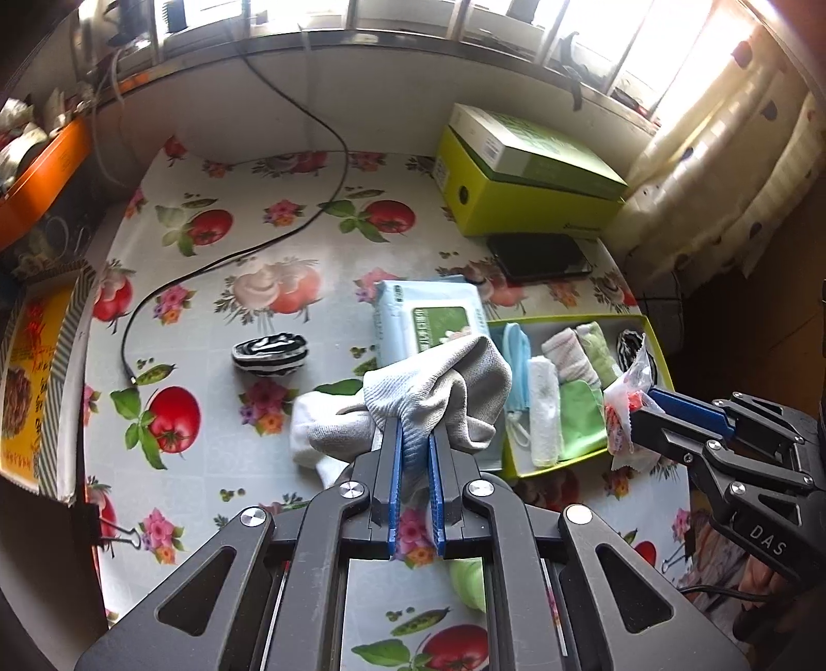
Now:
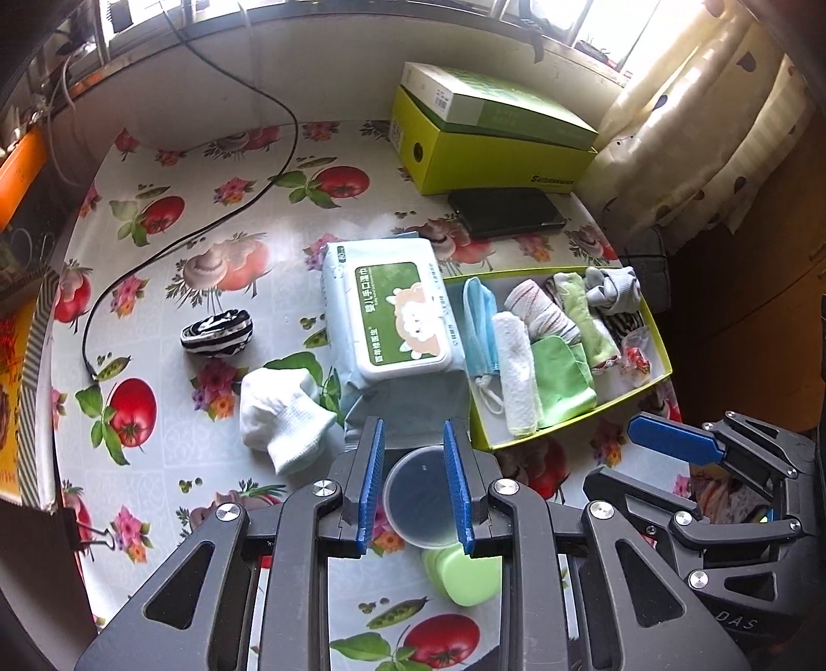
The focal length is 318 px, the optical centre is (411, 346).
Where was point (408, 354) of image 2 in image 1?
hidden
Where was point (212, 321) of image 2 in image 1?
[267, 342]
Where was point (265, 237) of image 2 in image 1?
[316, 264]
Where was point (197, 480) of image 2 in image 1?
[240, 491]
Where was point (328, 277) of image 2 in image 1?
[385, 313]
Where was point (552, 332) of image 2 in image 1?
[580, 379]
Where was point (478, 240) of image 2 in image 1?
[514, 284]
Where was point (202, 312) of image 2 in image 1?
[253, 331]
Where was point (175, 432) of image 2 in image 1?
[219, 443]
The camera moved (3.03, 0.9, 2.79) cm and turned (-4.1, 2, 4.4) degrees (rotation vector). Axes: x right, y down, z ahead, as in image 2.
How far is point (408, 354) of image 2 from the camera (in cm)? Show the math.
Same point in image 1: hidden, so can't triangulate
Depth ≈ 20.9 cm
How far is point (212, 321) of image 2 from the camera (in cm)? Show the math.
Same point in image 1: (267, 342)
Lens distortion: too large to triangulate
Depth ≈ 23.8 cm
